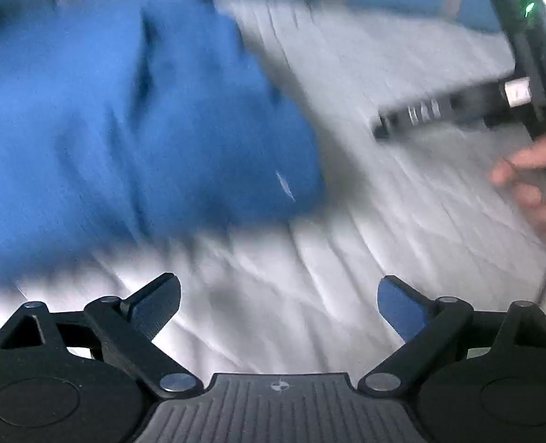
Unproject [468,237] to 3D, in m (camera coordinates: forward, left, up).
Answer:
(0.208, -0.131, -0.012)

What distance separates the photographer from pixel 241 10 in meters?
0.396

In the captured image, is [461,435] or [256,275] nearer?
[461,435]

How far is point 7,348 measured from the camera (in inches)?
2.65

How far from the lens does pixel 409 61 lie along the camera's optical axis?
405 millimetres

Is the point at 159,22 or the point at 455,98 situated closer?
the point at 455,98

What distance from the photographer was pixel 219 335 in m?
0.163

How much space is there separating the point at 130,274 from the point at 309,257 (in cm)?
9.8

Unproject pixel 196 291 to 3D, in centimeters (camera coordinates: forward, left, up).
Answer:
(17.3, 3.9, -3.6)

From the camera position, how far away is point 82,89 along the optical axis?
0.634ft

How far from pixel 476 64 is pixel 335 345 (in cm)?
44.2

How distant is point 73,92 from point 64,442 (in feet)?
0.703

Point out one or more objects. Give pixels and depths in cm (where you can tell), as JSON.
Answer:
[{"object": "white quilted bed cover", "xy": [396, 206], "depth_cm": 21.8}, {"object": "blue fleece garment", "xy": [94, 132]}]

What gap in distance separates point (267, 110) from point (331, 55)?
0.243 metres

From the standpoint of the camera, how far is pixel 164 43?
0.771 ft

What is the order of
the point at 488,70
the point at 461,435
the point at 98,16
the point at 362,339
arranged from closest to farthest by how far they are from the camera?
the point at 461,435 < the point at 362,339 < the point at 98,16 < the point at 488,70

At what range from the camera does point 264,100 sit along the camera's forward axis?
21.0cm

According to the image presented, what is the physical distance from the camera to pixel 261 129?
0.197 m
